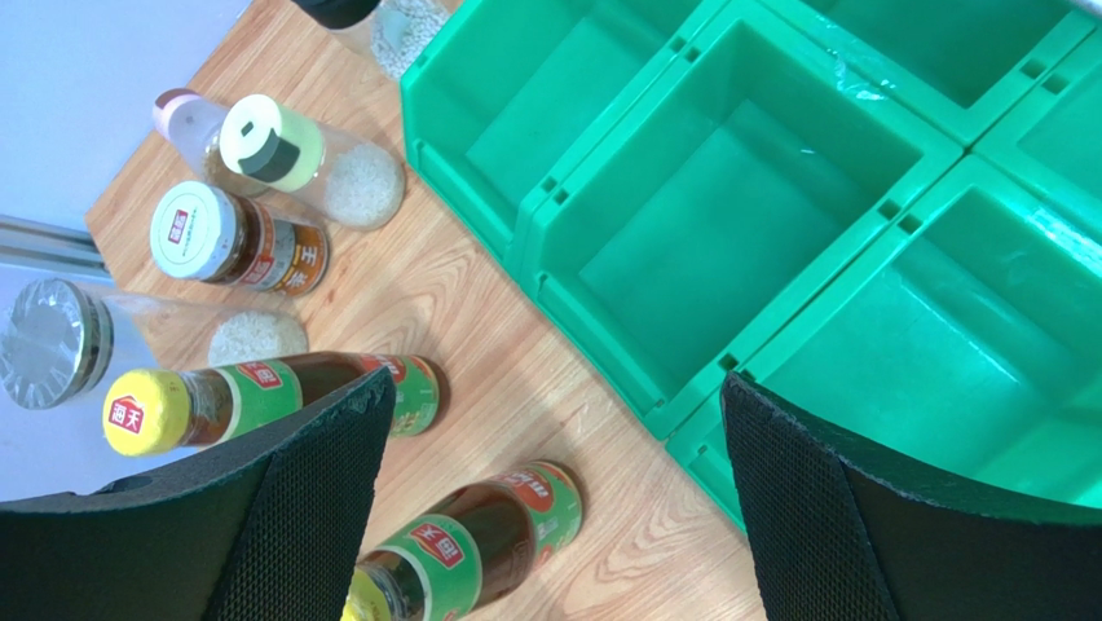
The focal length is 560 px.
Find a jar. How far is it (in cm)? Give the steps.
Position in the image: (220, 239)
Endpoints: (225, 285), (253, 202)
Span in pixels = √((253 - 225)² + (285 - 202)²) = 88 px
Real span ≈ 5.6 cm
Distance from the camera = focal length × real span / span in pixels = 560 × 5.6 / 88 = 35.6 cm
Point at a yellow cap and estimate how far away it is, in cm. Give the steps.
Position in the image: (146, 404)
Endpoints: (104, 412), (189, 412)
Span in pixels = 189 - 104 = 85 px
Real span ≈ 3.2 cm
Distance from the camera = focal length × real span / span in pixels = 560 × 3.2 / 85 = 21.1 cm
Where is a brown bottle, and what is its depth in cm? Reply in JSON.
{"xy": [464, 553], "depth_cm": 21.4}
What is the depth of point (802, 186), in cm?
29.8
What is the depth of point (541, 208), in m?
0.265
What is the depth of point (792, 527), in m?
0.104
